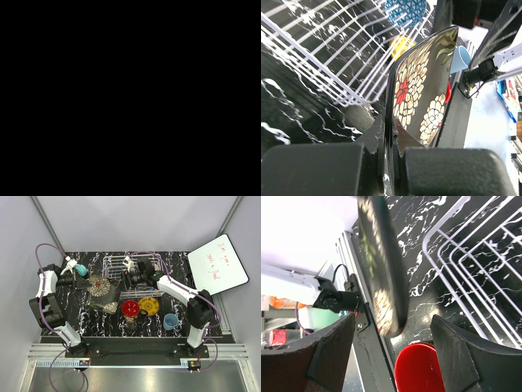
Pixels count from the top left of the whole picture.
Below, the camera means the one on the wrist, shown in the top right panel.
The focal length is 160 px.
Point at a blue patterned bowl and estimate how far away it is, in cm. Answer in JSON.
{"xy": [406, 10], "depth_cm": 45.2}
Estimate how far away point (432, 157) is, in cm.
4.0
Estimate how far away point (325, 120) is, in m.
0.304
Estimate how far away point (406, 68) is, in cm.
15.4
